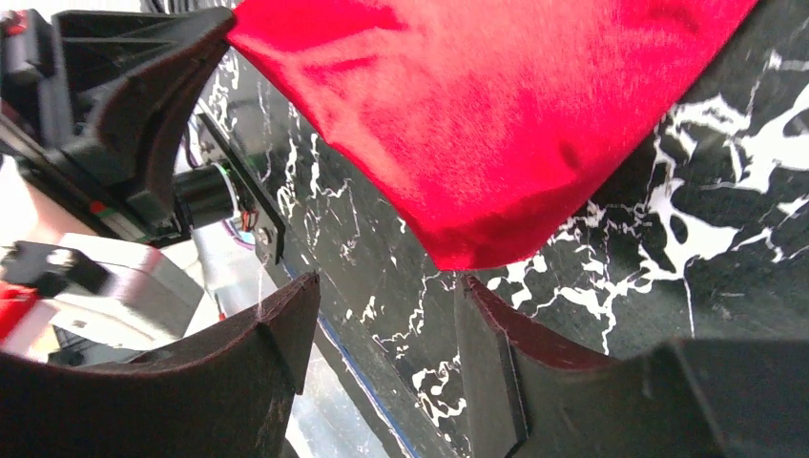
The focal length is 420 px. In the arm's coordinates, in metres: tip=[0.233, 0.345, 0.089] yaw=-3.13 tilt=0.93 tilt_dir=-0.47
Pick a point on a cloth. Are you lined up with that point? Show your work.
Cloth: at (487, 100)
Spot straight below the gripper: (445, 252)
Gap right in the picture ≈ -0.005 m, ignoring height (the point only appears right of the landing spot because of the viewpoint)
Gap up in the picture ≈ 0.055 m
Picture right, in the arm's axes = (cos(yaw), sin(yaw)) = (cos(-3.13), sin(-3.13)) = (-1.000, -0.012)
Picture up, in the arm's axes = (-sin(yaw), cos(yaw)) = (0.012, -1.000)
Move = gap right · picture right + gap up · picture up = -0.005 · (-1.000, -0.012) + 0.055 · (0.012, -1.000) = (0.006, -0.055) m
Goal = tip + move = (0.233, 0.345) + (0.006, -0.055) = (0.239, 0.290) m
Distance to move = √(0.006² + (-0.055)²) = 0.055 m
Lined up (within 0.02 m)? 0.055 ≥ 0.02, so no
